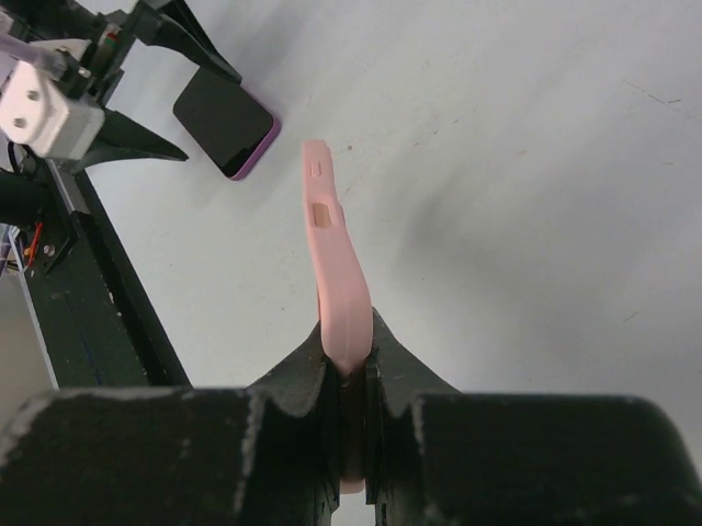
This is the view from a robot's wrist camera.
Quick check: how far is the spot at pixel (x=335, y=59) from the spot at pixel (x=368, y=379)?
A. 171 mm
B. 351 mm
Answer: B.
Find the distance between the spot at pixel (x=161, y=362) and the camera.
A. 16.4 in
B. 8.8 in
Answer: A.
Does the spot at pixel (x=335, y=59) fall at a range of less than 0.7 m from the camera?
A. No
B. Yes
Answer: B.
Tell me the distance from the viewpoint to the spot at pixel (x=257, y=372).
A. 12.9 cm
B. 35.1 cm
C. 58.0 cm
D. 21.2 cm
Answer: B.
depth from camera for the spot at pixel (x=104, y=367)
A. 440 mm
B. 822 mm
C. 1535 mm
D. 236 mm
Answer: A.
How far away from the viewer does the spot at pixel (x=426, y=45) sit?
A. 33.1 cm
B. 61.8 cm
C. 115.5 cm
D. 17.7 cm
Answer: A.
